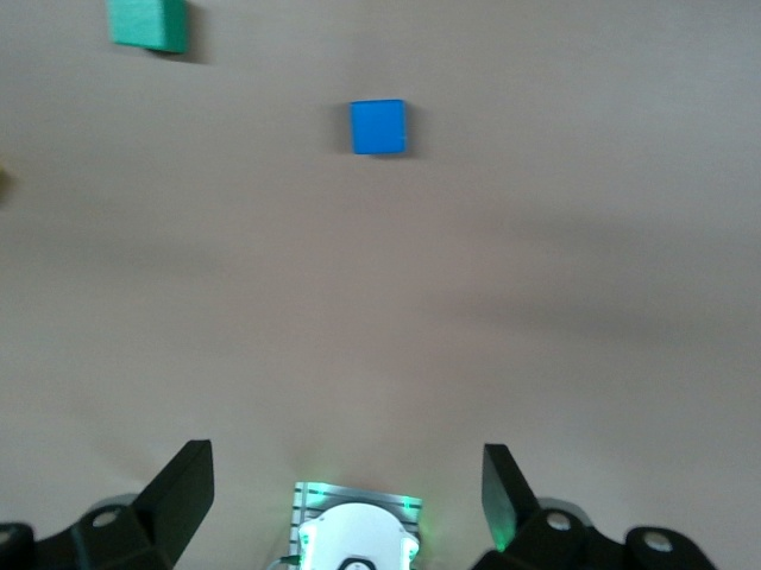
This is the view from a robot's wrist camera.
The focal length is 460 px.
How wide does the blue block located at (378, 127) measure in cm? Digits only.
5.1
